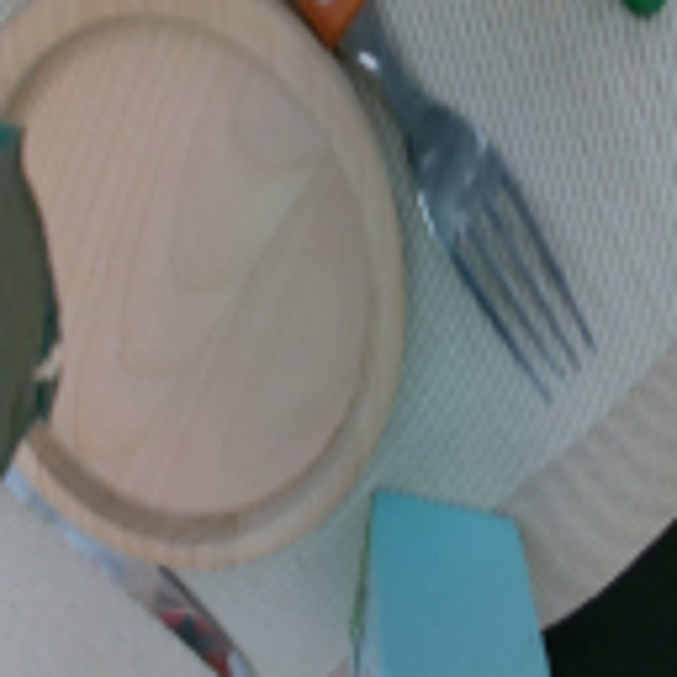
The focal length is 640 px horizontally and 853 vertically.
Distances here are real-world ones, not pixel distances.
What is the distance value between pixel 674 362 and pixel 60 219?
0.562ft

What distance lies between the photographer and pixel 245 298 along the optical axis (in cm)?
17.6

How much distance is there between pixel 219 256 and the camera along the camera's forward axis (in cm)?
17.3

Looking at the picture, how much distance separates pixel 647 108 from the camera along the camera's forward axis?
6.34 inches

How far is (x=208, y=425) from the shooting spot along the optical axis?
0.616ft

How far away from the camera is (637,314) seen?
17.9 centimetres

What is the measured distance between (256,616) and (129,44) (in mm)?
141

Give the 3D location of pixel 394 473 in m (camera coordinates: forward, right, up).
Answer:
(0.199, 0.017, -0.030)

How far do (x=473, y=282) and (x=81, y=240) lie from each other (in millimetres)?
105

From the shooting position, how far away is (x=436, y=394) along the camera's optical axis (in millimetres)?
190

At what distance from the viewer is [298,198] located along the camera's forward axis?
0.17m

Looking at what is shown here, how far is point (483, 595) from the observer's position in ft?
0.59

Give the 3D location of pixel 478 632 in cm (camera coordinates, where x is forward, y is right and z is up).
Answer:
(17.2, 3.7, -5.7)

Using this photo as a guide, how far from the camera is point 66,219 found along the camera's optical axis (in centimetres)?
17.2

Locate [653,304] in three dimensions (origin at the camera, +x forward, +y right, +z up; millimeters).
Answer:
(178, 86, 8)

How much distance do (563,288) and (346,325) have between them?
58 millimetres

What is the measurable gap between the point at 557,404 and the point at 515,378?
0.01m

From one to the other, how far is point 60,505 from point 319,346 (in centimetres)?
8.5
